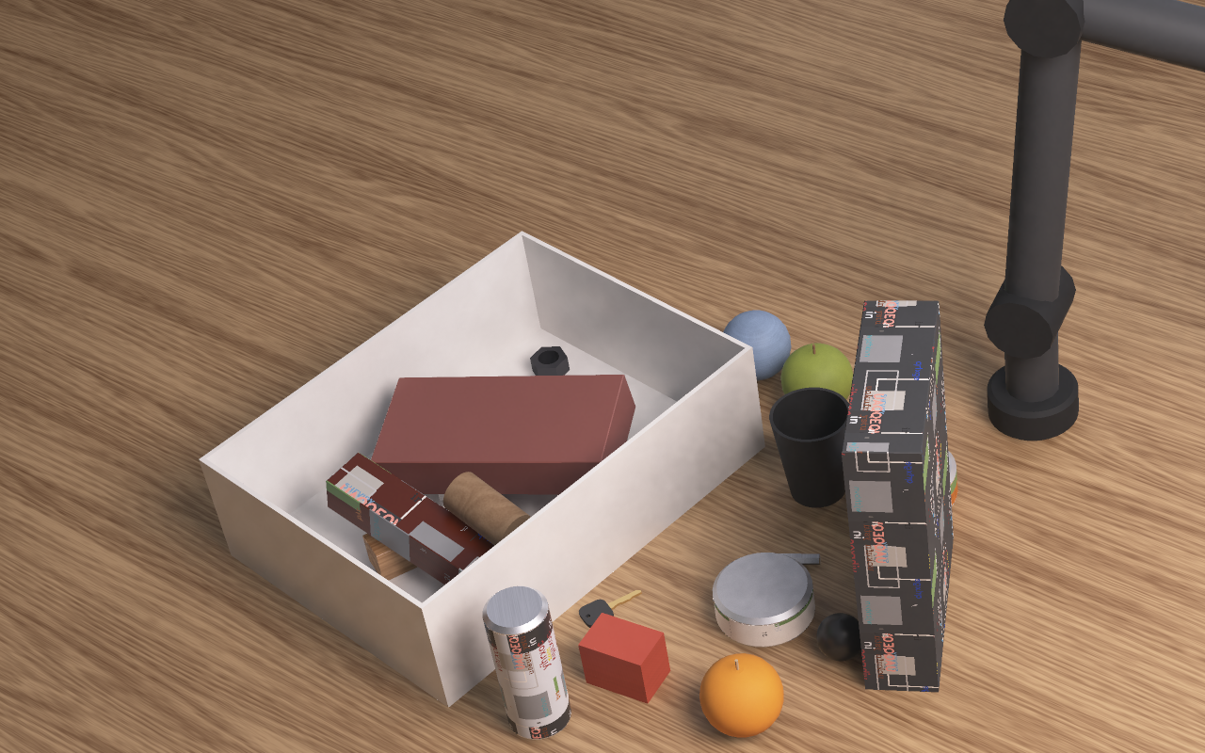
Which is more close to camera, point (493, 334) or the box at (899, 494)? the box at (899, 494)
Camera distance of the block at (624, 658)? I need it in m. 1.94 m
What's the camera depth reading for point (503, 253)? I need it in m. 2.27 m
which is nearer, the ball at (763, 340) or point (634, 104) the ball at (763, 340)
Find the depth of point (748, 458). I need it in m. 2.17 m
